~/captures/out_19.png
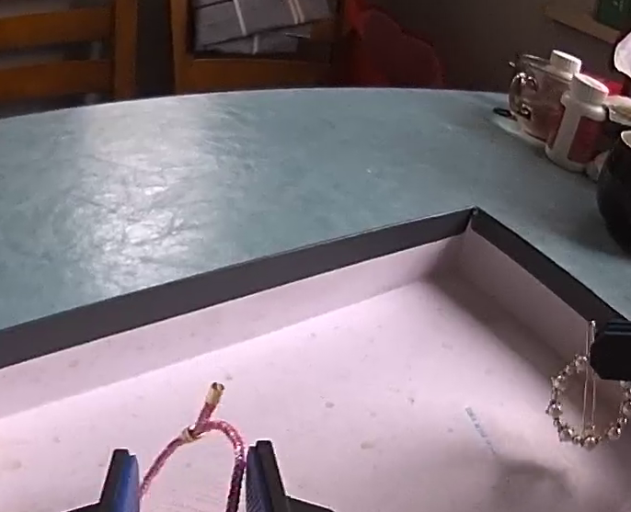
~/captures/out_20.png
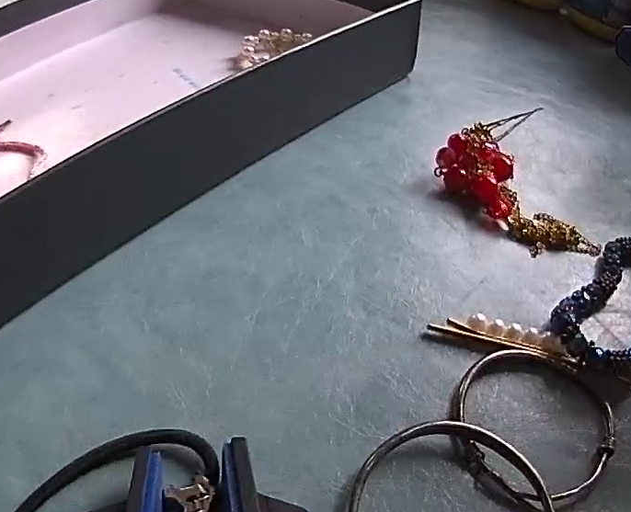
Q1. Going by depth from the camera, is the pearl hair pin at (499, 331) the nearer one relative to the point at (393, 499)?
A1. No.

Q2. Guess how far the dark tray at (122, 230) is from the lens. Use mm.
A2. 172 millimetres.

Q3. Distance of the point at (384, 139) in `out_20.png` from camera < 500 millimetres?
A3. Yes.

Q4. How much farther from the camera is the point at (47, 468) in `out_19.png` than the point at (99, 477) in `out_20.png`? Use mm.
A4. 51 millimetres.

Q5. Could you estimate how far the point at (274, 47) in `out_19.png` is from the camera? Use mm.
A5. 1127 millimetres.

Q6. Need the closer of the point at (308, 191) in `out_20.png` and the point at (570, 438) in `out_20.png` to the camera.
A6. The point at (570, 438) in `out_20.png`.

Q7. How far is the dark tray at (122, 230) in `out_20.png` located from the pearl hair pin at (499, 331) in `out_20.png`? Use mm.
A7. 119 millimetres.

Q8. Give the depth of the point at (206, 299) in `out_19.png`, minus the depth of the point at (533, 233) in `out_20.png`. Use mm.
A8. 31 millimetres.

